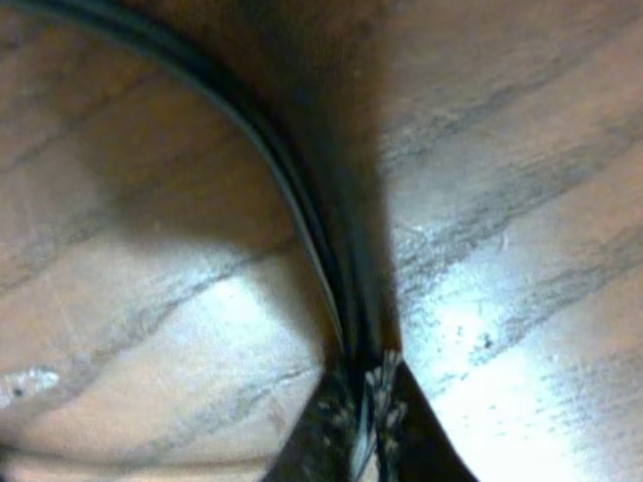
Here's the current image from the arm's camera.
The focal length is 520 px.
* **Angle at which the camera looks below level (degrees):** 53
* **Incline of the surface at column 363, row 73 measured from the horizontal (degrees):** 0
